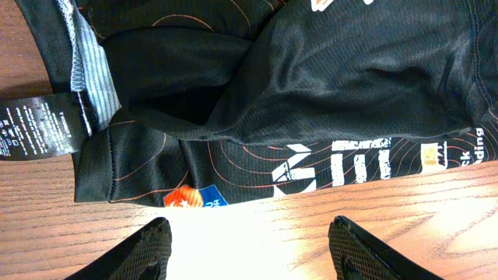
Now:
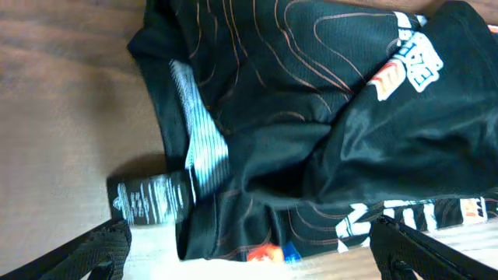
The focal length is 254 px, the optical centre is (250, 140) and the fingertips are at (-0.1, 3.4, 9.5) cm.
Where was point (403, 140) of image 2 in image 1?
[351, 70]
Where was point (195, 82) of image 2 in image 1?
out of view
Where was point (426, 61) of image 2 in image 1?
out of view
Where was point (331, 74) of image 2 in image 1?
out of view
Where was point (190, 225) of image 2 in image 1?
[81, 159]
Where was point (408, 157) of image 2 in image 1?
[357, 91]
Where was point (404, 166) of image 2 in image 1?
[352, 102]
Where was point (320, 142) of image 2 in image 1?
[239, 62]
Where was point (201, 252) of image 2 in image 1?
[97, 193]
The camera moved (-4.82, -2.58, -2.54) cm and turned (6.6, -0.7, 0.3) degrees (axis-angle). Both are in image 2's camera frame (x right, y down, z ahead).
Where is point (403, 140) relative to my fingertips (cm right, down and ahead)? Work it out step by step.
Same point in image 1: (351, 70)
Lens distortion: small
Corrected for the turn = (351, 70) rotated by (-6.6, 0.7, -0.3) degrees = (352, 100)
Disparity in x = 352 - 403 = -51 px
Pixels from centre = 352 - 250 = 102 px
Depth = (focal length · move right - pixels from centre · move ahead) / disparity = (254 · (-4.82) - 102 · (-2.54)) / (-51) = (-1224.28 - (-259.08)) / (-51) = -965.2 / (-51) = 18.9 cm
Right of the camera ≈ 11.6 cm
Down from the camera ≈ 0.0 cm
From the fingertips = (right, down, depth) - fingertips = (11.6, 0.0, 18.9) - (-0.1, 3.4, 9.5) = (11.7, -3.4, 9.4) cm
Between the fingers? no
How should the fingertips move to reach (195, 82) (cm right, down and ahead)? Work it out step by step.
Same point in image 1: out of view, so can't triangulate
Depth by eye ≈ 14.5 cm
Right of the camera = (x - centre x) · depth / focal length = (195 - 250) · 14.5 / 254 = -3.1 cm
Down from the camera = (y - centre y) · depth / focal length = (82 - 140) · 14.5 / 254 = -3.3 cm
From the fingertips = (right, down, depth) - fingertips = (-3.1, -3.3, 14.5) - (-0.1, 3.4, 9.5) = (-3.0, -6.7, 5.0) cm
Between the fingers? no
